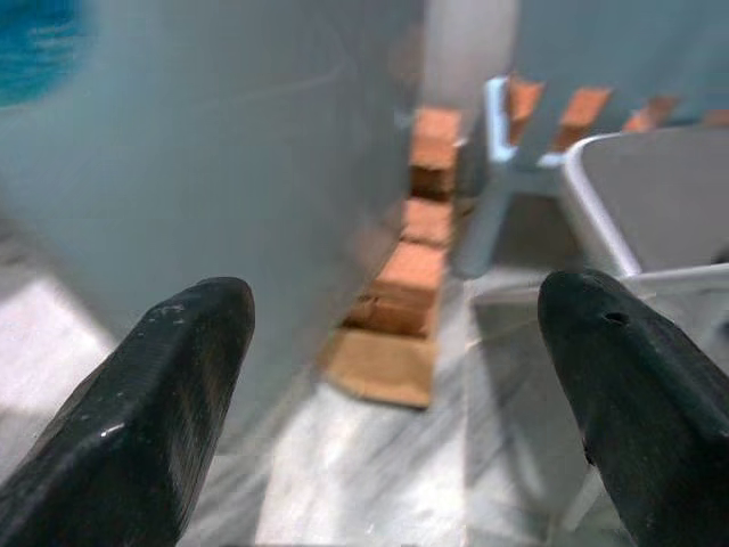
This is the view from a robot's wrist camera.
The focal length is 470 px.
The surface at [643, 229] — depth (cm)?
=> It's 51.9 cm away.
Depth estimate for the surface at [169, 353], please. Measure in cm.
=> It's 6.5 cm away.
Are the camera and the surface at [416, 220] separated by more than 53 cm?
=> Yes
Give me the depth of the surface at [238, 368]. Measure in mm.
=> Depth: 98 mm.
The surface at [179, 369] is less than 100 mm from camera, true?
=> Yes
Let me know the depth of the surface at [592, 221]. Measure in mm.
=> About 538 mm.
